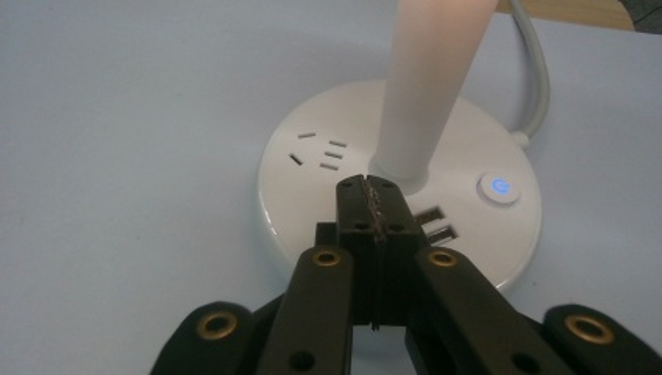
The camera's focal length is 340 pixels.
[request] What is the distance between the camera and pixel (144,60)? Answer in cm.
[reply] 22.0cm
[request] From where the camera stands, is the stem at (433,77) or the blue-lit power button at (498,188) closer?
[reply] the stem
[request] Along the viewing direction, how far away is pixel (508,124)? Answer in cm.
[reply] 19.8cm
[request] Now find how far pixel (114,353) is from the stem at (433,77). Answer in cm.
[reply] 14.9cm
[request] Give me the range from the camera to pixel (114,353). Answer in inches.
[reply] 5.1in
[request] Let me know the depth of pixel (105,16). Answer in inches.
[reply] 9.6in
